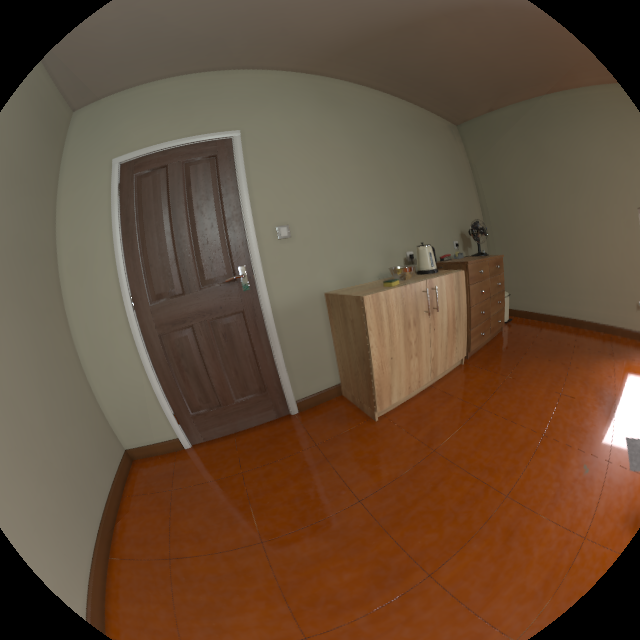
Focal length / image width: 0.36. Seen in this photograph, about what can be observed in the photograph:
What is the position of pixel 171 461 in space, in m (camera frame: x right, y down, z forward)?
(-1.006, 0.959, 1.121)

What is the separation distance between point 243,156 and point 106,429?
6.722 ft

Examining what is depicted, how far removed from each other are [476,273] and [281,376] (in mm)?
1760

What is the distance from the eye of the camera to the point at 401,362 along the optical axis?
51.56 inches

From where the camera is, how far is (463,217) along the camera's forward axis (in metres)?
2.153

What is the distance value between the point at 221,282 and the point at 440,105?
312.9 cm

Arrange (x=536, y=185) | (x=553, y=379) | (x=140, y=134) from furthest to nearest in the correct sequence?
(x=536, y=185) > (x=553, y=379) > (x=140, y=134)

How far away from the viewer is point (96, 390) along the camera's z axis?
0.959m

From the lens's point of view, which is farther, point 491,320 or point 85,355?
point 491,320

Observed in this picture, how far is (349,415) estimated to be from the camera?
1.450 m

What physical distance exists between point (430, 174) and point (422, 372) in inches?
77.33

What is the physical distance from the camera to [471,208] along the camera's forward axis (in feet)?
7.299

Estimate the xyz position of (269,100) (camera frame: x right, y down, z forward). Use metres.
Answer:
(-0.379, -1.649, 1.136)

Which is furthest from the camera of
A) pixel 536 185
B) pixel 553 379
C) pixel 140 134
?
pixel 536 185

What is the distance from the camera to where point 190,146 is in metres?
1.014

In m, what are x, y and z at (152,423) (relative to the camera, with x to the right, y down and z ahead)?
(-1.134, 0.701, 1.156)

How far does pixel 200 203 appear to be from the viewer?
113.4cm

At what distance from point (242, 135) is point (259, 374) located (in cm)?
163.7

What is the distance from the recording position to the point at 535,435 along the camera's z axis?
739 millimetres

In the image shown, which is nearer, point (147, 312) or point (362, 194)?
point (147, 312)

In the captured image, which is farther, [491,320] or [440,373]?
[491,320]

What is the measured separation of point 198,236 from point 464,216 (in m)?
2.729

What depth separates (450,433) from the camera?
1.041 meters
